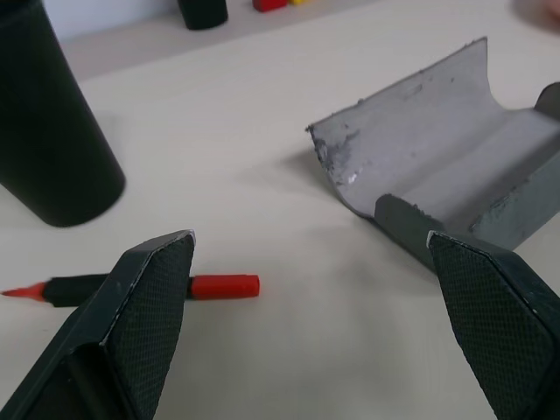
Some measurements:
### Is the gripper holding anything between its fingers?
No, there is nothing held between the fingers.

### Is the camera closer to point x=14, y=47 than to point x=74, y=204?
Yes

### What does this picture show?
A pale tabletop seen from between two dark gripper fingers, with a red and black marker, dark cylindrical objects and a worn grey tray-like piece on it.

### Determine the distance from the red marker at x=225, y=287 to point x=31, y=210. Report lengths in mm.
149 millimetres

